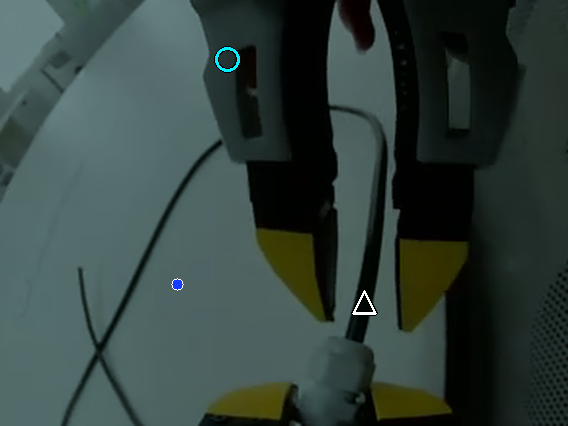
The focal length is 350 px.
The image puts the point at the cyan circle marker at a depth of 3.4 inches.
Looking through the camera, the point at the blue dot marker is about 11.3 inches away.
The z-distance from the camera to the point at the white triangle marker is 4.5 inches.
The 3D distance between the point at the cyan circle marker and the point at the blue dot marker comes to 9.4 inches.
